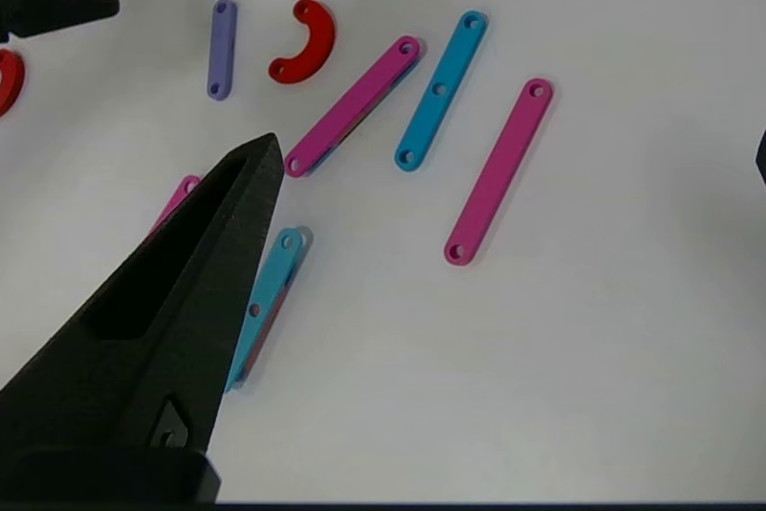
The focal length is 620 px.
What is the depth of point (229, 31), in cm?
50.2
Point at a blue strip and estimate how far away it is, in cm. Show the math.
Location: (470, 29)
Edges: (402, 170), (479, 11)
Apparent size = √((479 - 402)² + (170 - 11)²) = 177 px
Physical size ≈ 12.0 cm
Distance from the camera = focal length × physical size / apparent size = 620 × 12.0 / 177 = 42.0 cm
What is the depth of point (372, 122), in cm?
44.0
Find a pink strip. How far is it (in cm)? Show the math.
Location: (534, 100)
Edges: (453, 264), (544, 80)
Apparent size = √((544 - 453)² + (264 - 80)²) = 205 px
Physical size ≈ 13.1 cm
Distance from the camera = focal length × physical size / apparent size = 620 × 13.1 / 205 = 39.6 cm
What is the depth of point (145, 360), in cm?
8.8
